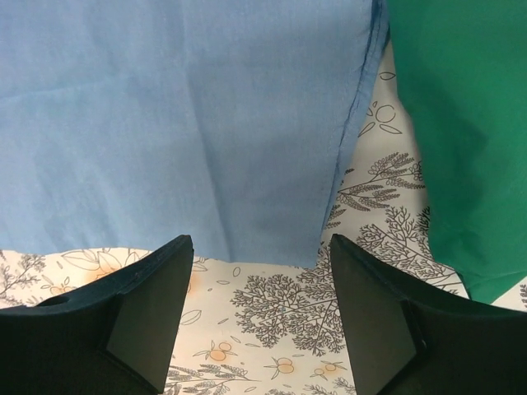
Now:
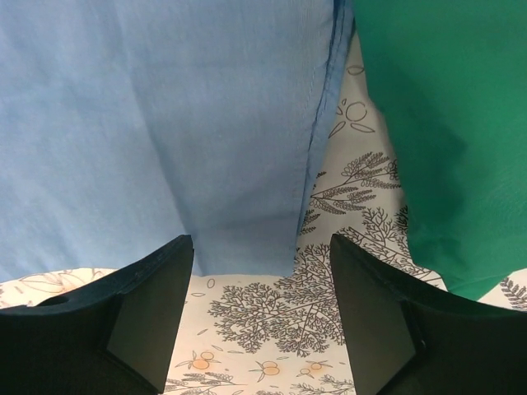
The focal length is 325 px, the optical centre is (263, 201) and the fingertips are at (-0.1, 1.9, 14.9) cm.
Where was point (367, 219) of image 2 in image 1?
[390, 217]
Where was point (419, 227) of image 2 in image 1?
[440, 224]
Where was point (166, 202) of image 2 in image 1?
[205, 187]
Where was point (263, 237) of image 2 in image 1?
[290, 228]
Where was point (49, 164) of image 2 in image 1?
[107, 145]
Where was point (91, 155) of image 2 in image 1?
[144, 140]
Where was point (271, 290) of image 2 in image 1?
[293, 283]
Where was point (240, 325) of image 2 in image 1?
[259, 317]
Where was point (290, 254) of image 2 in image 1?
[314, 247]
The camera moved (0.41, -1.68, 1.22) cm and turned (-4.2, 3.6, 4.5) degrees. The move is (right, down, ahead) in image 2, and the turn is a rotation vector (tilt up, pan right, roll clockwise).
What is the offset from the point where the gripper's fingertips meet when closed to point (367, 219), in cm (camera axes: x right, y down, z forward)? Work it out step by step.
In image 1: (390, 217)
Lens distortion: small
Without the rotation = (390, 217) rotated by (4.2, -3.6, -4.5) degrees = (367, 184)
Parallax in y = 184 - 219 = -35 px
Pixels from centre = 184 - 201 = -17 px
Depth = (focal length × move down - pixels from centre × move ahead) / parallax = (325 × (-1.68) - (-17) × 1.22) / (-35) = (-546 - (-20.74)) / (-35) = -525.26 / (-35) = 15.0 cm
Right of the camera = (x - centre x) × depth / focal length = (367 - 263) × 15.0 / 325 = 4.8 cm
Down from the camera = (y - centre y) × depth / focal length = (219 - 201) × 15.0 / 325 = 0.8 cm
Offset = (right, down, depth) - fingertips = (4.8, 0.8, 15.0) - (-0.1, 1.9, 14.9) = (4.9, -1.1, 0.1) cm
Is that point where the fingertips would close? maybe
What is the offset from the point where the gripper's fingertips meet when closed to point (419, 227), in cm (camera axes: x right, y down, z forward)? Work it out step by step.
In image 1: (440, 224)
Lens distortion: small
Without the rotation = (440, 224) rotated by (4.2, -3.6, -4.5) degrees = (415, 187)
Parallax in y = 187 - 227 = -40 px
Pixels from centre = 187 - 201 = -14 px
Depth = (focal length × move down - pixels from centre × move ahead) / parallax = (325 × (-1.68) - (-14) × 1.22) / (-40) = (-546 - (-17.08)) / (-40) = -528.92 / (-40) = 13.2 cm
Right of the camera = (x - centre x) × depth / focal length = (419 - 263) × 13.2 / 325 = 6.3 cm
Down from the camera = (y - centre y) × depth / focal length = (227 - 201) × 13.2 / 325 = 1.1 cm
Offset = (right, down, depth) - fingertips = (6.3, 1.1, 13.2) - (-0.1, 1.9, 14.9) = (6.4, -0.8, -1.7) cm
Is that point where the fingertips would close? no
